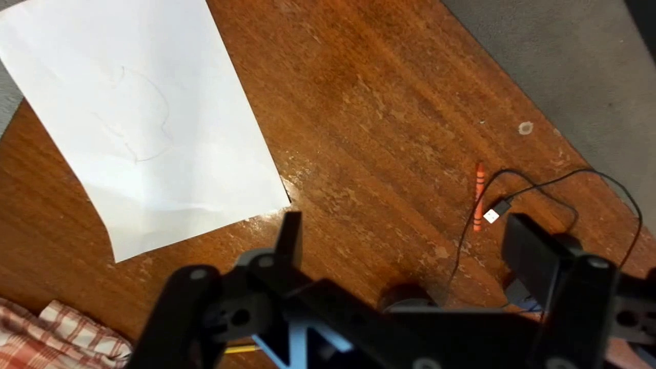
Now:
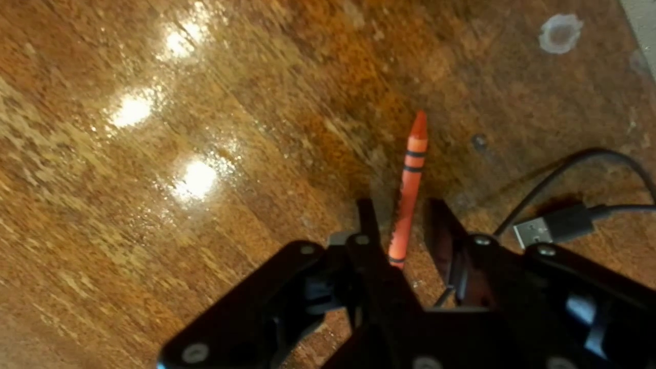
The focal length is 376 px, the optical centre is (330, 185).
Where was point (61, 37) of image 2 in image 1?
[348, 159]
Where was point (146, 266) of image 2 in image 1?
[373, 239]
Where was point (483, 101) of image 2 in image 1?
[502, 154]
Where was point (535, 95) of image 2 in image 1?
[521, 149]
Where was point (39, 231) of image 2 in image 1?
[331, 231]
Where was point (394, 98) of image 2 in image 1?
[468, 159]
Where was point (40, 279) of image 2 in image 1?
[328, 252]
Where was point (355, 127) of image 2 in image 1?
[455, 171]
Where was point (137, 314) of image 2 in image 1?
[367, 262]
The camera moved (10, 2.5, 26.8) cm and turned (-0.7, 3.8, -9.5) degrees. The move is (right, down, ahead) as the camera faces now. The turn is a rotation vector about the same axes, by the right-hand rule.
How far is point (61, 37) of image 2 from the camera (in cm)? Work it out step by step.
In image 1: (348, 159)
Lens distortion: small
With the camera's turn undone = (348, 159) rotated by (0.7, -3.8, 9.5) degrees = (328, 156)
Disparity in x = 328 - 61 = 267 px
Pixels from centre = 328 - 330 = -2 px
Depth = (focal length × move right - pixels from centre × move ahead) / disparity = (376 × 10 - (-2) × 26.8) / 267 = (3760 - (-53.6)) / 267 = 3813.6 / 267 = 14.3 cm
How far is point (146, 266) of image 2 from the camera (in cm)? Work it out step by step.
In image 1: (373, 239)
Lens distortion: small
With the camera's turn undone = (373, 239) rotated by (0.7, -3.8, 9.5) degrees = (339, 238)
Disparity in x = 339 - 146 = 193 px
Pixels from centre = 339 - 330 = 9 px
Depth = (focal length × move right - pixels from centre × move ahead) / disparity = (376 × 10 - 9 × 26.8) / 193 = (3760 - 241.2) / 193 = 3518.8 / 193 = 18.2 cm
